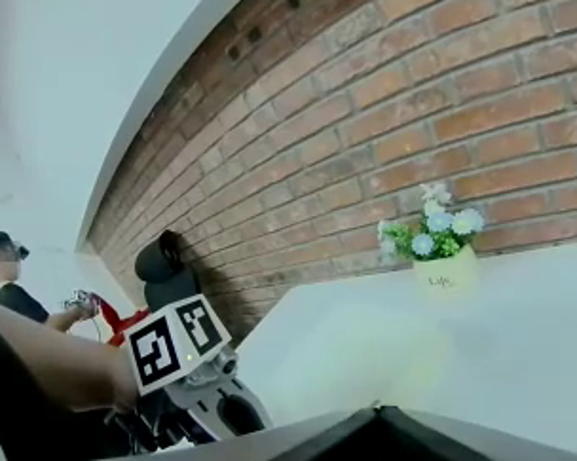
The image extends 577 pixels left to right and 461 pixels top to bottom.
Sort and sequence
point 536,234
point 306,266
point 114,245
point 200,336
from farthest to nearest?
point 114,245
point 306,266
point 536,234
point 200,336

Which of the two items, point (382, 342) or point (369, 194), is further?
point (369, 194)

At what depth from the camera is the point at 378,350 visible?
0.452 m

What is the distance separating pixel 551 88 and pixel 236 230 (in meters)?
0.905

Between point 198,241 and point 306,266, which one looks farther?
point 198,241

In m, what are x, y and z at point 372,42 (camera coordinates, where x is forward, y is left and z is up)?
(0.471, -0.132, 0.346)

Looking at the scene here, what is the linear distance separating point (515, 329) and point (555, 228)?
24.1 centimetres

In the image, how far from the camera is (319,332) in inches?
23.93

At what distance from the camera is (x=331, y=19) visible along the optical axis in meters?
0.498

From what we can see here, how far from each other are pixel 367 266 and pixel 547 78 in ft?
1.855

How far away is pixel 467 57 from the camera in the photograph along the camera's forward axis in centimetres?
38.1

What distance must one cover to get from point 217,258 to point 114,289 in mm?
1768

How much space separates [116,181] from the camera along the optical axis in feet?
4.585

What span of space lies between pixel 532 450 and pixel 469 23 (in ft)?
1.799

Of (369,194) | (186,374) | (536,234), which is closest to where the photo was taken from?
(186,374)

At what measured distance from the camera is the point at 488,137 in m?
0.411

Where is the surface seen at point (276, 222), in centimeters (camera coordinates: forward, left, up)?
(84.6, 3.6, 2.2)

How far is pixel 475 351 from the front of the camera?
32.1 cm

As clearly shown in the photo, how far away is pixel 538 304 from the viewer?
0.315 m

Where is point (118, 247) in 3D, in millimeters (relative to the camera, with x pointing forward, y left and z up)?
(1873, 1108, -89)

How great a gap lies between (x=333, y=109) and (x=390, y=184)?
0.646 feet

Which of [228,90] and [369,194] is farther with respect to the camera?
[228,90]

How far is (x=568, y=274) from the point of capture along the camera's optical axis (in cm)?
31.9
